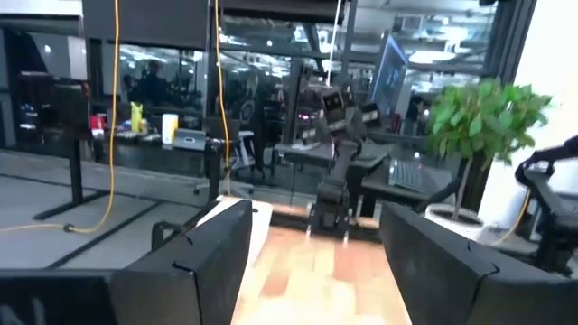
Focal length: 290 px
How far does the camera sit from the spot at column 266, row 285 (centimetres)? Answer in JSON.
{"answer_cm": 59.8}
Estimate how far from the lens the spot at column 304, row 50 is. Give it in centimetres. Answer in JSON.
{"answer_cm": 354.5}
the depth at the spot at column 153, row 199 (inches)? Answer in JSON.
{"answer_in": 118.5}
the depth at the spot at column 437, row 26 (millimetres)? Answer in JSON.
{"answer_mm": 3475}
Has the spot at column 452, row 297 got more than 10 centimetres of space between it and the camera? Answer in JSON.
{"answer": false}
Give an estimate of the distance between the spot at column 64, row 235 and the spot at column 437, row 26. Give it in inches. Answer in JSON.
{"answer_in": 169.1}
